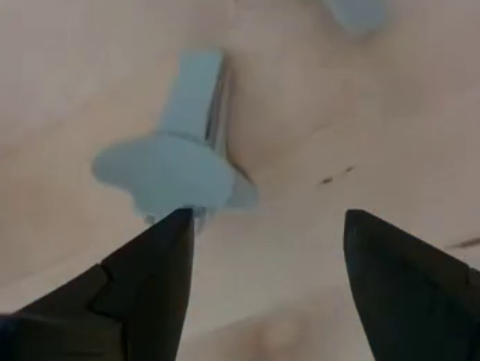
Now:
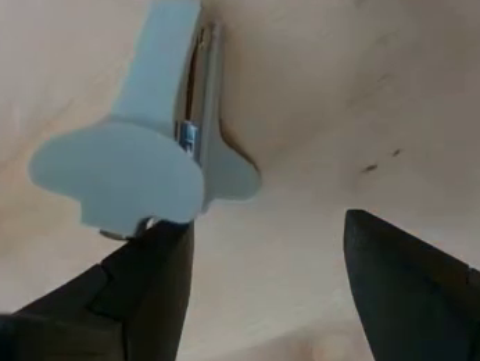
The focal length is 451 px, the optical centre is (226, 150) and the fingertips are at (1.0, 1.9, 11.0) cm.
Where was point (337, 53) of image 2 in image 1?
[312, 93]
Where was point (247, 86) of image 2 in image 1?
[244, 114]
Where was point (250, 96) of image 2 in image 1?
[246, 122]
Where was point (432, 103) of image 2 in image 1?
[376, 134]
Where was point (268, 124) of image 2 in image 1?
[258, 143]
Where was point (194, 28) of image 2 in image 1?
[217, 73]
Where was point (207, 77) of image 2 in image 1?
[220, 109]
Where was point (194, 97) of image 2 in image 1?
[212, 124]
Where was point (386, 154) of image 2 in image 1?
[340, 170]
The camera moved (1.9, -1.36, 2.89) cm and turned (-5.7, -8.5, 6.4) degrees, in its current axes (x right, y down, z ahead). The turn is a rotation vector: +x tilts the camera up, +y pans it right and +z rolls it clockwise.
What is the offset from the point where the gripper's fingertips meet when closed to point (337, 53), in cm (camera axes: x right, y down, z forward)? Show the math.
In image 1: (312, 93)
Lens distortion: small
With the camera's turn undone = (312, 93) rotated by (5.7, 8.5, -6.4) degrees = (376, 30)
Parallax in x = 376 - 337 = 39 px
Pixels from centre = 376 - 226 = 150 px
Depth = (focal length × move right - pixels from centre × move ahead) / parallax = (451 × 1.9 - 150 × 2.89) / 39 = (856.9 - 433.5) / 39 = 423.4 / 39 = 10.9 cm
Right of the camera = (x - centre x) × depth / focal length = (337 - 226) × 10.9 / 451 = 2.7 cm
Down from the camera = (y - centre y) × depth / focal length = (53 - 150) × 10.9 / 451 = -2.3 cm
From the fingertips = (right, down, depth) - fingertips = (2.7, -2.3, 10.9) - (1.0, 1.9, 11.0) = (1.7, -4.2, -0.1) cm
Would closing now pinch that exact spot? no
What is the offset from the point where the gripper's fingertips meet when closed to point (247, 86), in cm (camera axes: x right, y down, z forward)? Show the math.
In image 1: (244, 114)
Lens distortion: small
With the camera's turn undone = (244, 114) rotated by (5.7, 8.5, -6.4) degrees = (306, 62)
Parallax in x = 306 - 247 = 59 px
Pixels from centre = 306 - 226 = 80 px
Depth = (focal length × move right - pixels from centre × move ahead) / parallax = (451 × 1.9 - 80 × 2.89) / 59 = (856.9 - 231.2) / 59 = 625.7 / 59 = 10.6 cm
Right of the camera = (x - centre x) × depth / focal length = (247 - 226) × 10.6 / 451 = 0.5 cm
Down from the camera = (y - centre y) × depth / focal length = (86 - 150) × 10.6 / 451 = -1.5 cm
From the fingertips = (right, down, depth) - fingertips = (0.5, -1.5, 10.6) - (1.0, 1.9, 11.0) = (-0.5, -3.4, -0.4) cm
Would closing now pinch that exact spot? no
